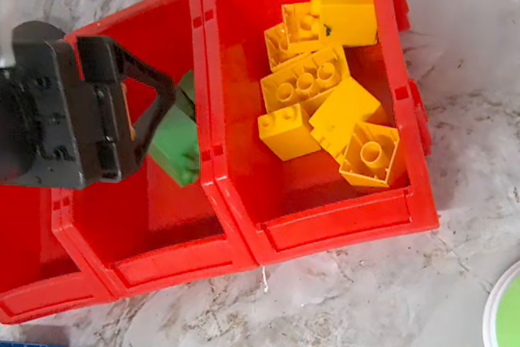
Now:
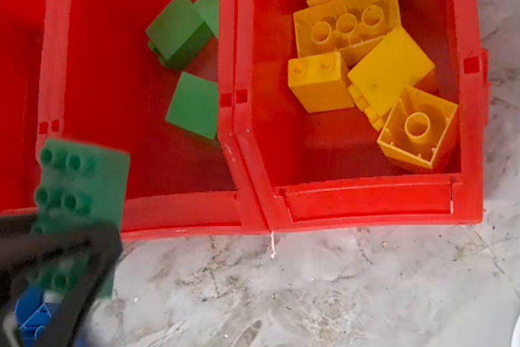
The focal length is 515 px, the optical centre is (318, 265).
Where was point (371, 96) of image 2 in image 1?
[330, 136]
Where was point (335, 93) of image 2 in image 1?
[301, 139]
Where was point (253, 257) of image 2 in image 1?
[249, 294]
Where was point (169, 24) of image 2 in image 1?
hidden
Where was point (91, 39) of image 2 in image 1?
hidden
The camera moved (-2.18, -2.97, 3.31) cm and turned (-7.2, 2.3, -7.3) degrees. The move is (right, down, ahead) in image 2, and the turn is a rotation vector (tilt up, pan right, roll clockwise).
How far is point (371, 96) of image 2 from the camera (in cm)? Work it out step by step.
In image 1: (330, 136)
Lens distortion: small, but non-square pixels can throw off triangulation
Depth by eye ~ 28.6 cm
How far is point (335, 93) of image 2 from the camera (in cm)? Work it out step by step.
In image 1: (301, 139)
Lens distortion: small, but non-square pixels can throw off triangulation
Depth by eye ~ 30.3 cm
